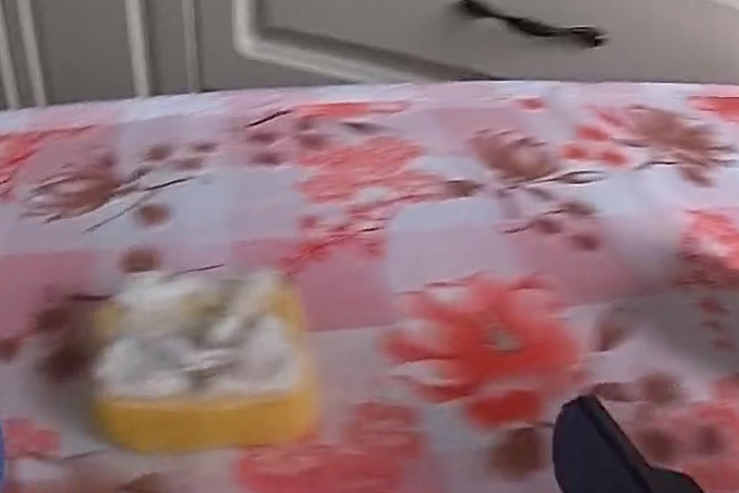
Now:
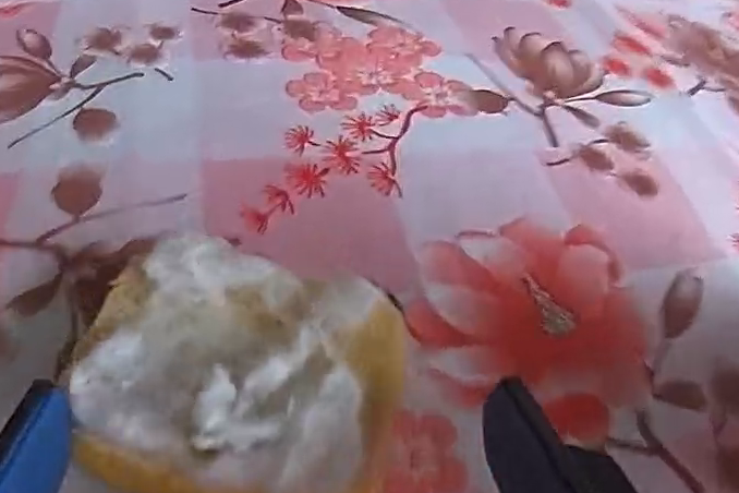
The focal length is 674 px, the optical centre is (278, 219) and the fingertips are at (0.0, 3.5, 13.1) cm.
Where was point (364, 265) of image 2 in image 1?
[356, 309]
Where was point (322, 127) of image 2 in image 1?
[327, 213]
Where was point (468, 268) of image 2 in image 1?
[434, 308]
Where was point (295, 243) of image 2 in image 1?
[304, 295]
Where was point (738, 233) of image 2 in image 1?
[674, 273]
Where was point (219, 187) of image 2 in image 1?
[248, 258]
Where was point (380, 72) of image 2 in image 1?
[376, 171]
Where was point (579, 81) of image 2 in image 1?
[541, 167]
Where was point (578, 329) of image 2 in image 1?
[522, 347]
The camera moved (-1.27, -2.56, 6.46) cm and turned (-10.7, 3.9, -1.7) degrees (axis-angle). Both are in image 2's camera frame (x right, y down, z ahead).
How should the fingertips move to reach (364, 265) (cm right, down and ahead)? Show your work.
Match in image 1: (356, 309)
Lens distortion: small
Corrected for the turn = (356, 309) rotated by (10.7, -3.9, 1.7) degrees = (308, 184)
Shift in y = 184 - 265 = -81 px
Pixels from centre = 184 - 219 = -35 px
Depth = (focal length × move down - pixels from centre × move ahead) / shift = (674 × (-2.56) - (-35) × 6.46) / (-81) = (-1725.44 - (-226.1)) / (-81) = -1499.34 / (-81) = 18.5 cm
Right of the camera = (x - centre x) × depth / focal length = (364 - 278) × 18.5 / 674 = 2.4 cm
Down from the camera = (y - centre y) × depth / focal length = (265 - 219) × 18.5 / 674 = 1.3 cm
From the fingertips = (right, down, depth) - fingertips = (2.4, 1.3, 18.5) - (0.0, 3.5, 13.1) = (2.4, -2.2, 5.4) cm
Between the fingers? no
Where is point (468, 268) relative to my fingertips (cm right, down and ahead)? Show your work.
Match in image 1: (434, 308)
Lens distortion: small
Corrected for the turn = (434, 308) rotated by (10.7, -3.9, 1.7) degrees = (384, 185)
Shift in x = 384 - 468 = -84 px
Pixels from centre = 384 - 278 = 106 px
Depth = (focal length × move right - pixels from centre × move ahead) / shift = (674 × (-1.27) - 106 × 6.46) / (-84) = (-855.98 - 684.76) / (-84) = -1540.74 / (-84) = 18.3 cm
Right of the camera ≈ 5.3 cm
Down from the camera ≈ 1.4 cm
From the fingertips = (right, down, depth) - fingertips = (5.3, 1.4, 18.3) - (0.0, 3.5, 13.1) = (5.3, -2.1, 5.2) cm
Between the fingers? no
